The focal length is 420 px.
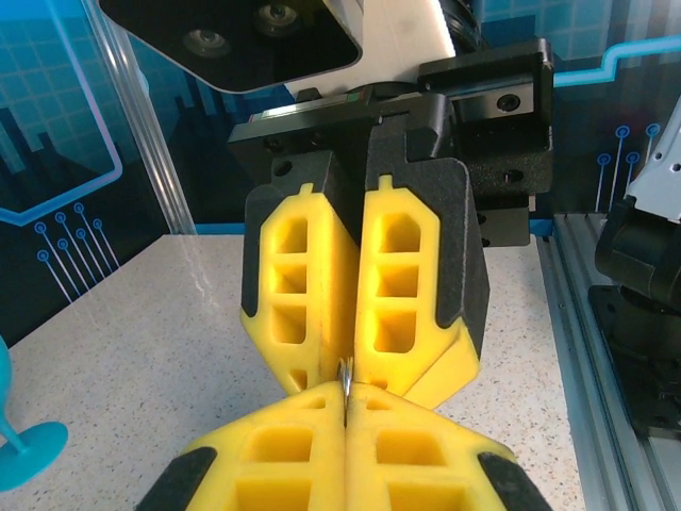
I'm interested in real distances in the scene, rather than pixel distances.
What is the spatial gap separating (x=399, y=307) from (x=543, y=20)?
602 mm

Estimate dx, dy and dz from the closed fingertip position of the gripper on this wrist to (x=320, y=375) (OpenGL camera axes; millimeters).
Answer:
(-6, 4, -9)

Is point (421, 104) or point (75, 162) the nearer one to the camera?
point (421, 104)

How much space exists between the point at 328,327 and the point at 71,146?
74.9 cm

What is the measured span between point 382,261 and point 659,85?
25.17 inches

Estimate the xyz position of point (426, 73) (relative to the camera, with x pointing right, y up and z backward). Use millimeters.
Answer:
(23, 49, -113)

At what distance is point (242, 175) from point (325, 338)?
753 millimetres

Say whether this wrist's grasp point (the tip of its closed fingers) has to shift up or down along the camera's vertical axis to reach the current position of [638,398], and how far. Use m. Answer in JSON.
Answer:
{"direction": "down", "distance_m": 0.087}

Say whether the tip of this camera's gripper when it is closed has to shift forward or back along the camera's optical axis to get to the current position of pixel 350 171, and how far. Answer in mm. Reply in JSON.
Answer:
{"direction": "forward", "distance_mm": 36}

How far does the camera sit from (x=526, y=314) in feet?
1.535

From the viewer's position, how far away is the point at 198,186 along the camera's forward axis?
85.6 cm

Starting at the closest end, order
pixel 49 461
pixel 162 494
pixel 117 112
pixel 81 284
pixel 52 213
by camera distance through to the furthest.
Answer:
1. pixel 162 494
2. pixel 49 461
3. pixel 52 213
4. pixel 81 284
5. pixel 117 112

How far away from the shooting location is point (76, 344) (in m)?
0.562

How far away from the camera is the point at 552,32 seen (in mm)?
542

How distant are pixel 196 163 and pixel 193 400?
53.2 centimetres

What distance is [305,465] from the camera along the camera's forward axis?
6.0 cm

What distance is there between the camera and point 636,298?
368 mm

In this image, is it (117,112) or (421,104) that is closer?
(421,104)

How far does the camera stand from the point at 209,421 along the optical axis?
410 millimetres

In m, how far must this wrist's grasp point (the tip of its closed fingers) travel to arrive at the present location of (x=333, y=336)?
0.019

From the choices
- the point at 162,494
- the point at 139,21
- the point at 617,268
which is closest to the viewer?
the point at 162,494

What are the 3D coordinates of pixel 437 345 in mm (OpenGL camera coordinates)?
(21, -20, -90)

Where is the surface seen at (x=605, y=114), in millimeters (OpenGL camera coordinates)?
(370, 195, -571)

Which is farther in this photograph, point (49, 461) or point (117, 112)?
point (117, 112)

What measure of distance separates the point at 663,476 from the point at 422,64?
0.350m

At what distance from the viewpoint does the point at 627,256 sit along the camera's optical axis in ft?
1.097

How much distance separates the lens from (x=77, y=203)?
68.6 centimetres
